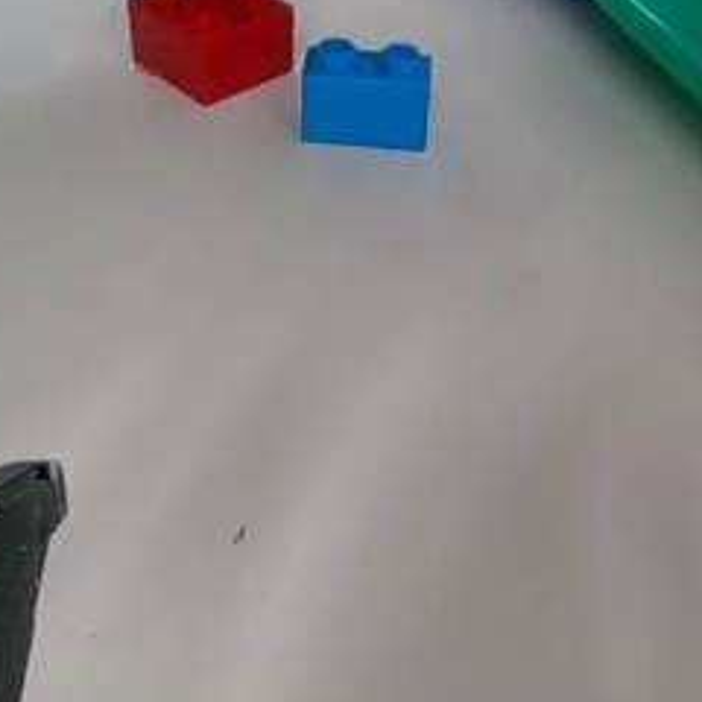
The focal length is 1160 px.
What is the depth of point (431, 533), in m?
0.208
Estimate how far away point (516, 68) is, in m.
0.325
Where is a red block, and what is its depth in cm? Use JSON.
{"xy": [209, 30], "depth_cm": 29.3}
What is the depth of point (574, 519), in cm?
21.2
